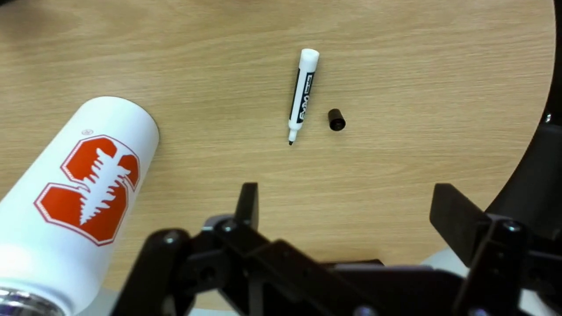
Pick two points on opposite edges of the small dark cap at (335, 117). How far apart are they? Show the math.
Physical size ~ 2.8 cm
Opposite edges: (334, 109), (339, 131)
Size in pixels = sqrt((339 - 334)**2 + (131 - 109)**2) = 23 px
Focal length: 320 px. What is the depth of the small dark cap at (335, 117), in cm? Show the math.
Distance from the camera = focal length * physical size / size in pixels = 320 * 2.8 / 23 = 39.0 cm
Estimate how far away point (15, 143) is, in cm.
38.5
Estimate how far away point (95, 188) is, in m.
0.255
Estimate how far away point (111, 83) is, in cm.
34.4
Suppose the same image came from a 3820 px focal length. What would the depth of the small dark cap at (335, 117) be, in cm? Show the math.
Distance from the camera = focal length * physical size / size in pixels = 3820 * 2.8 / 23 = 465.0 cm
